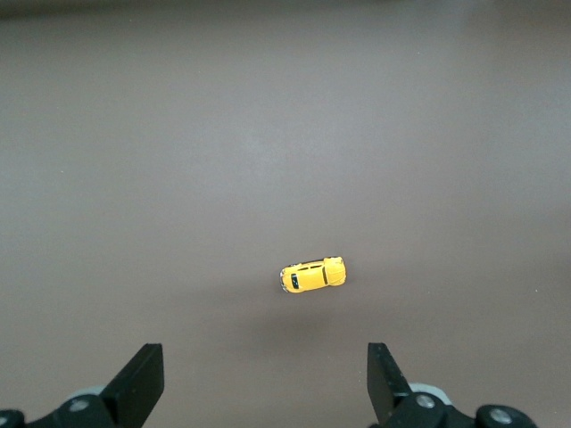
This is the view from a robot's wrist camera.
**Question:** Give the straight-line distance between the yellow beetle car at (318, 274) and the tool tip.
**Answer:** 0.406 metres

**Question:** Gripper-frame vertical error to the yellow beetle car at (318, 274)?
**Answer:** 0.065 metres down

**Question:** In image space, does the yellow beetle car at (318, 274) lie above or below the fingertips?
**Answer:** above

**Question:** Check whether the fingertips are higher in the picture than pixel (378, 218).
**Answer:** no

